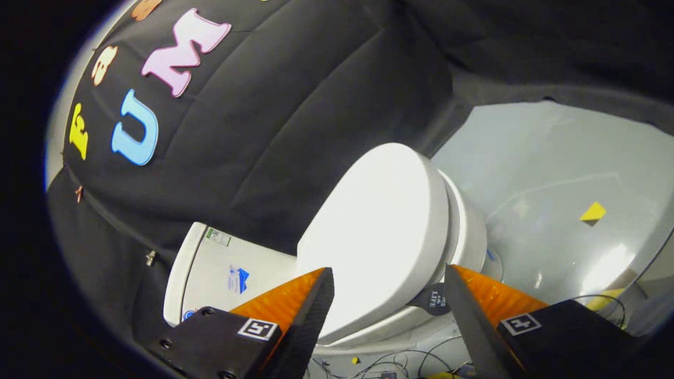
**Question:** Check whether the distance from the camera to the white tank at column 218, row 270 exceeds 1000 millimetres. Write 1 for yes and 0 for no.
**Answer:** 0

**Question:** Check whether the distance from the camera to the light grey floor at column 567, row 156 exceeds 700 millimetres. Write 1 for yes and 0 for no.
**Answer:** 0

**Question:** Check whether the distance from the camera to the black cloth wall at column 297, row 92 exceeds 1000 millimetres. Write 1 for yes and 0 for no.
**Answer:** 0

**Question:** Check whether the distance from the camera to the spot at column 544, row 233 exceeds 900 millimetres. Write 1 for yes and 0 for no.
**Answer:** 0

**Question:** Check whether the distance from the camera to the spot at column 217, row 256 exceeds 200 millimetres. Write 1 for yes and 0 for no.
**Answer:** 1

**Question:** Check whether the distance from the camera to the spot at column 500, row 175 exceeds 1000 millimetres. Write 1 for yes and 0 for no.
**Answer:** 0

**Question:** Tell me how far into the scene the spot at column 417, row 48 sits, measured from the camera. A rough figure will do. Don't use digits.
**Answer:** six hundred forty-three millimetres

